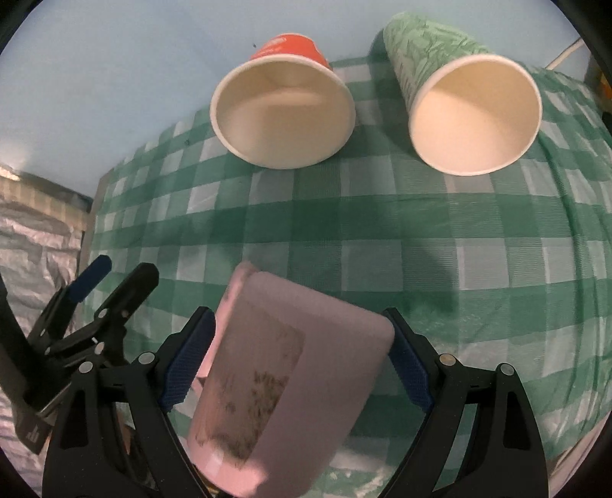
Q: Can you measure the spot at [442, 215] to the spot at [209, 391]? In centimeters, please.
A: ~14.7 cm
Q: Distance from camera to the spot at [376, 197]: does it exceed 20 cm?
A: No
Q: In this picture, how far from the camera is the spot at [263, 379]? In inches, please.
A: ~2.6 in
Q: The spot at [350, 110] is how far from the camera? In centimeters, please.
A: ~11.3 cm
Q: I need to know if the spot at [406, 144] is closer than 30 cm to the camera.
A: Yes
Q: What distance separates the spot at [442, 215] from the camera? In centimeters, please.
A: ~11.9 cm
